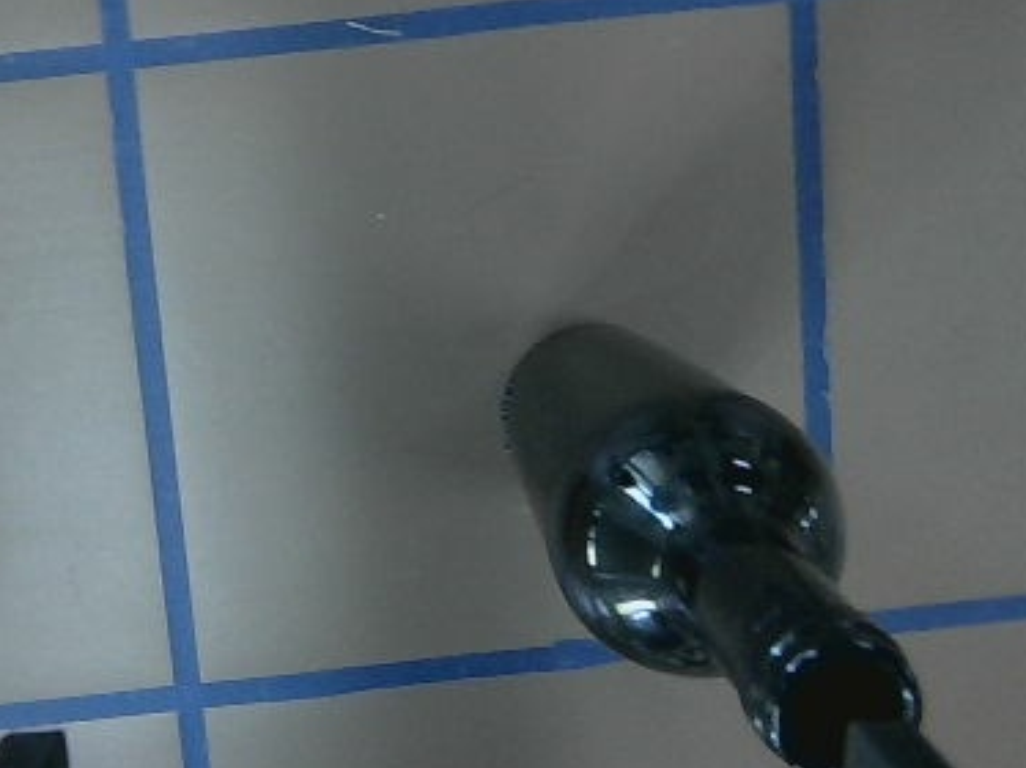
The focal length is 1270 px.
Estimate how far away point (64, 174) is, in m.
0.457
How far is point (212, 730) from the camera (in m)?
0.484
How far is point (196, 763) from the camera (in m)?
0.486
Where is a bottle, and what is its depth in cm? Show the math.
Position in the image: (687, 511)
Edges: (571, 607), (835, 498)
Span in pixels = √((835 - 571)² + (607 - 498)²) = 286 px
True span ≈ 7.0 cm
Distance from the camera = focal length · true span / span in pixels = 1270 · 7.0 / 286 = 31.1 cm
